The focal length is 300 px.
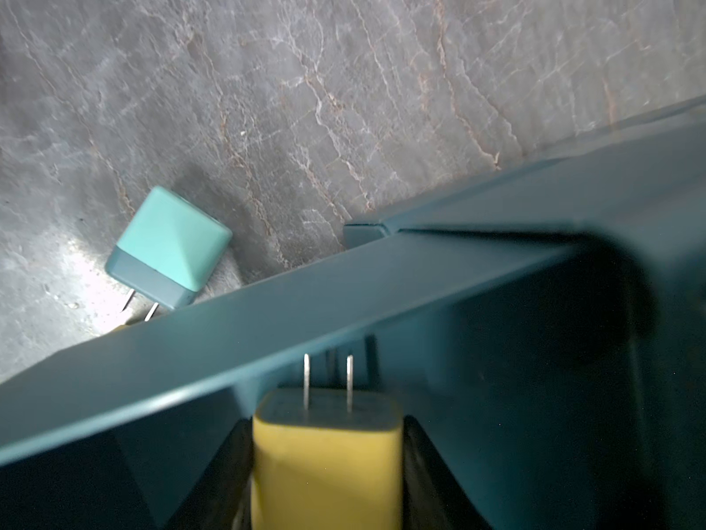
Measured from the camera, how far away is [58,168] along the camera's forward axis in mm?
136

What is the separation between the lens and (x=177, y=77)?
0.478 ft

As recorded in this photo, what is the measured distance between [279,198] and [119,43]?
0.105 metres

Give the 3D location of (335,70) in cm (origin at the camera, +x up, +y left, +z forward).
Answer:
(10.3, 1.1, 16.7)

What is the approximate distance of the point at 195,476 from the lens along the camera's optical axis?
0.356ft

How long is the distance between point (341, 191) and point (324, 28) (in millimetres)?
83

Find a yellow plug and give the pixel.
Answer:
(322,482)

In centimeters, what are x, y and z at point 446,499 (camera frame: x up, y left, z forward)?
(-4.6, -1.9, 6.5)

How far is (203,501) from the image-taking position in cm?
5.9

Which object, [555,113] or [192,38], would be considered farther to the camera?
[555,113]

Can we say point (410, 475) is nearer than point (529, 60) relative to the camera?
Yes

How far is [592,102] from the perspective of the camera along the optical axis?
21.7cm

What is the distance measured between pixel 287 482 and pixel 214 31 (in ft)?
0.626

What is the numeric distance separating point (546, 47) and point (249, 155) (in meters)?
0.198

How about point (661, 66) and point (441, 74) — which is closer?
point (441, 74)

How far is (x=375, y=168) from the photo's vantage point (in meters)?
0.181

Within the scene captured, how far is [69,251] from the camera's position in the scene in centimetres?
14.1

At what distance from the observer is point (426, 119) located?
0.186 m
